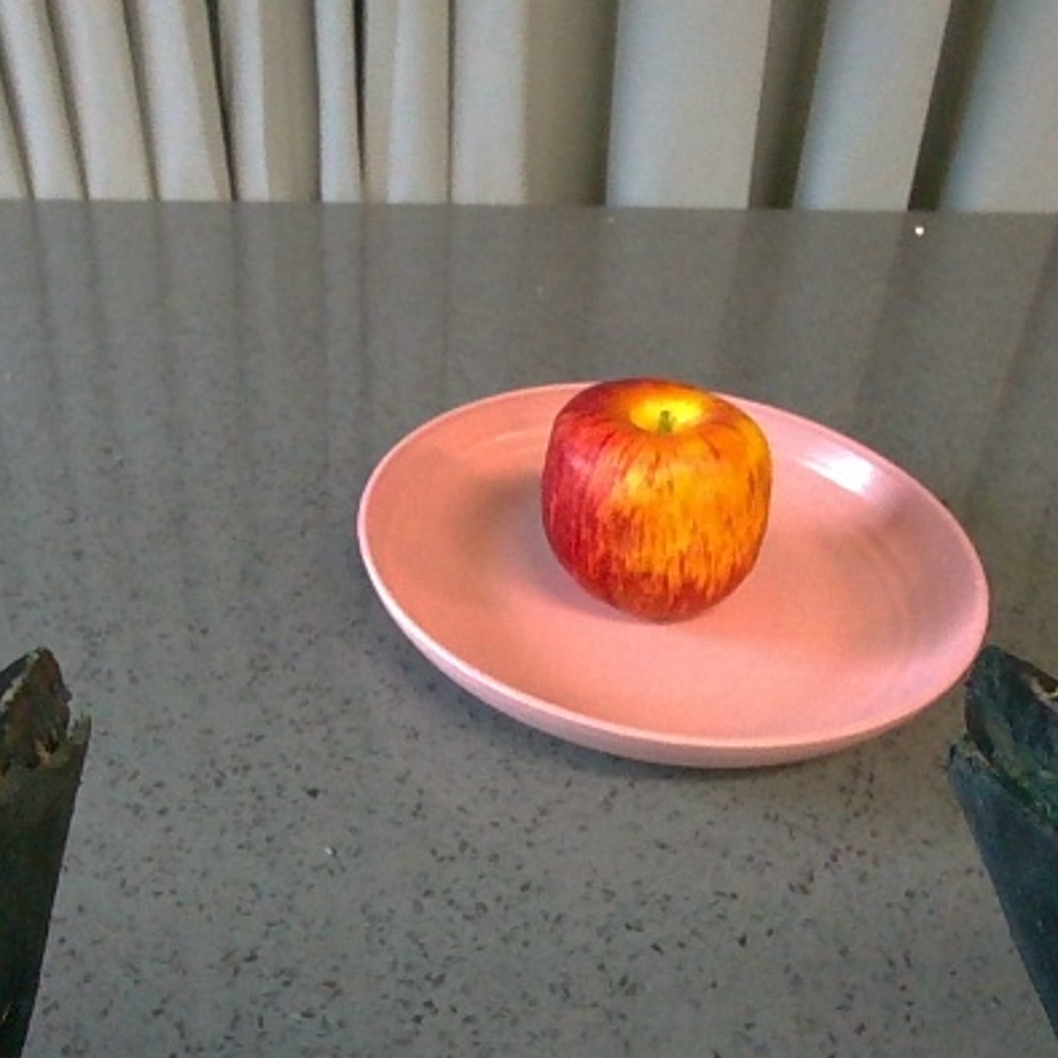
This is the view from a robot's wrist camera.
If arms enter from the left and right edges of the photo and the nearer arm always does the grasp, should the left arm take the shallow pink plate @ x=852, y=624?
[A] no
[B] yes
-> A
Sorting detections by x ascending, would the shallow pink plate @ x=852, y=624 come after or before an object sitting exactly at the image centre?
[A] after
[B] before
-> A
